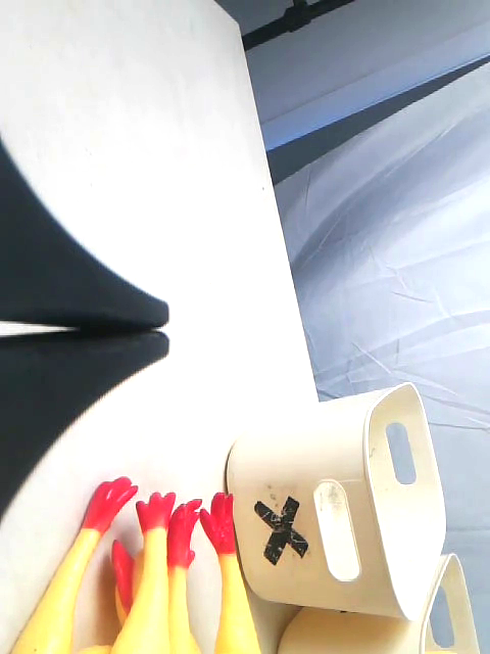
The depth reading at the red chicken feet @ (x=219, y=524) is 33.4 cm.
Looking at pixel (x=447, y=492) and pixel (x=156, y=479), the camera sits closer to pixel (x=156, y=479).
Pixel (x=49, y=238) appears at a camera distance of 7.0 cm.
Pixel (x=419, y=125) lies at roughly 84.9 cm from the camera.
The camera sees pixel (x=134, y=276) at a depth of 41.8 cm.
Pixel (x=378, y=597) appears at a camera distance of 39.5 cm.
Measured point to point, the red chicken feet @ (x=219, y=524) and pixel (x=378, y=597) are 15.4 cm apart.
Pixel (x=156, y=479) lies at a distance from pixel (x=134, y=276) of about 16.5 cm.
